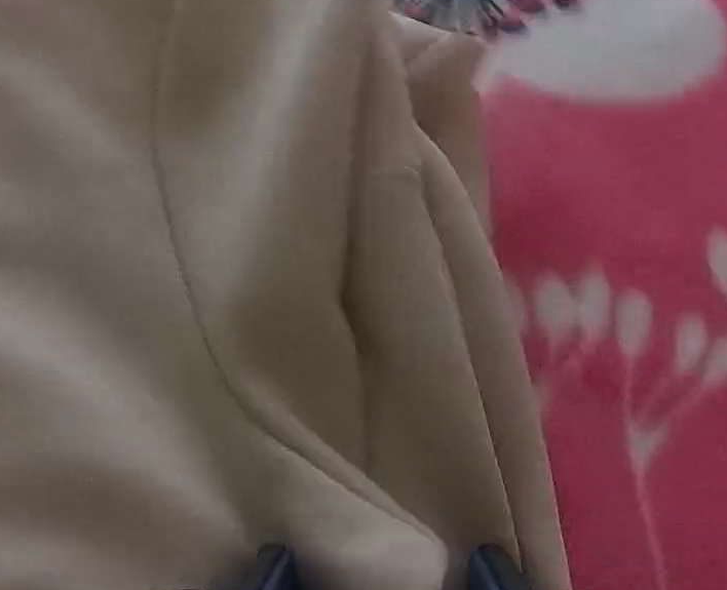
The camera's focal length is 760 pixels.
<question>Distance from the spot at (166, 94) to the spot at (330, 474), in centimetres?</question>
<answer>My estimate is 10.9 cm.</answer>
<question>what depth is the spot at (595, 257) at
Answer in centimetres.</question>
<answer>20.6 cm.</answer>
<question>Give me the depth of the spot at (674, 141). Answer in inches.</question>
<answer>I'd say 9.0 in.</answer>
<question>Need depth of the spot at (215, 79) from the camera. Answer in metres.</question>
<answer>The depth is 0.183 m.</answer>
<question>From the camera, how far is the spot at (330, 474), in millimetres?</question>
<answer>That's 131 mm.</answer>
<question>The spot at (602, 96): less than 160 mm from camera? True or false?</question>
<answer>False</answer>
